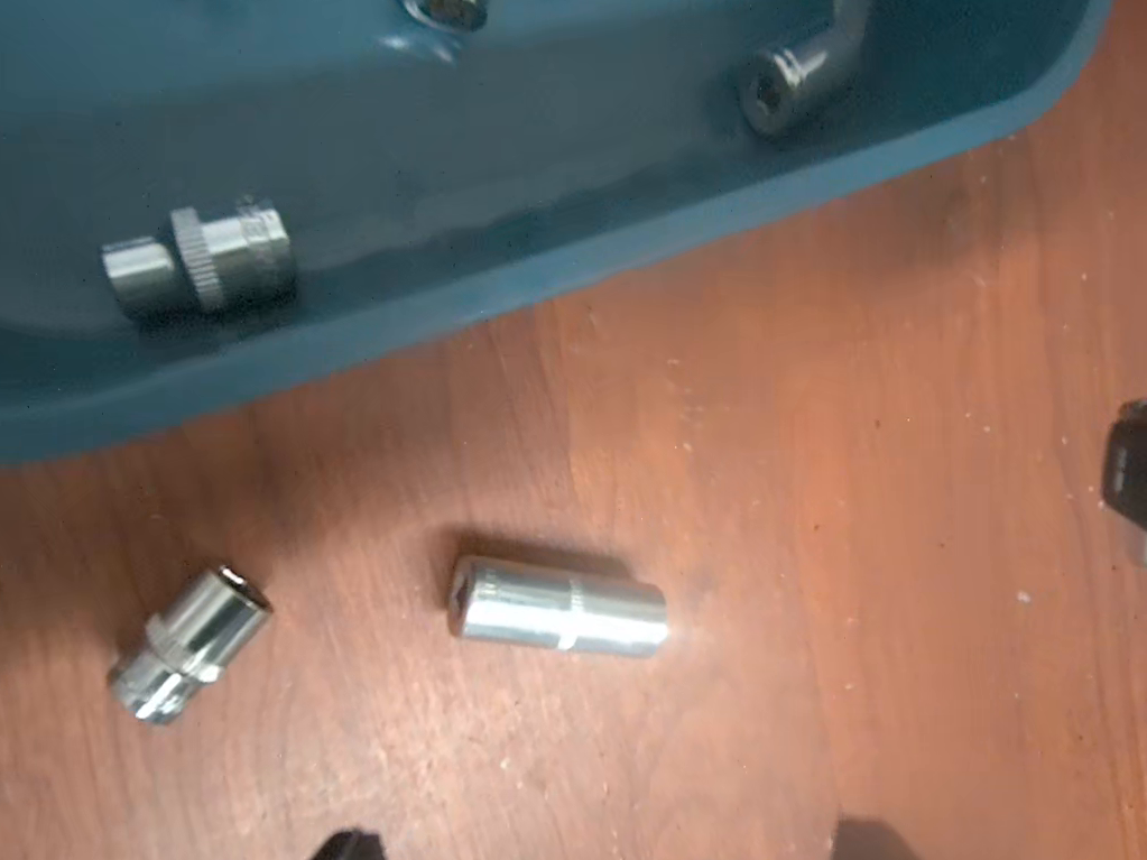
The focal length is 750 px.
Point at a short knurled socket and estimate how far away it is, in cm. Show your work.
Pixel: (216, 616)
Edge pixels: (159, 613), (218, 678)
Span in pixels = sqrt((218 - 159)^2 + (678 - 613)^2) = 88 px
True span: about 1.5 cm
Distance from the camera = focal length * true span / span in pixels = 750 * 1.5 / 88 = 12.8 cm
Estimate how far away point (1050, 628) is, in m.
0.26
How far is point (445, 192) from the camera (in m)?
0.16
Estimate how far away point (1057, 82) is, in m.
0.14
